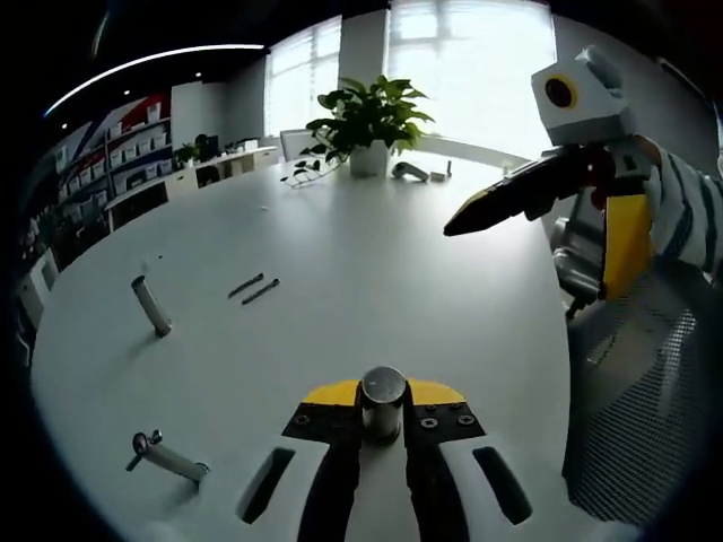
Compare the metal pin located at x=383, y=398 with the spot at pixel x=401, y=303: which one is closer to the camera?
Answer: the metal pin located at x=383, y=398
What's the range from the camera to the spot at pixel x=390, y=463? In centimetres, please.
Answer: 11.4 cm
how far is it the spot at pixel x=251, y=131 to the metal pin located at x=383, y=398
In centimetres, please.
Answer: 490.7 cm
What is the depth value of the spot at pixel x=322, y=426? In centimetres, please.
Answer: 6.9 cm
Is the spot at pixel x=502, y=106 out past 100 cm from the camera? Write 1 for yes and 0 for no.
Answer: 1
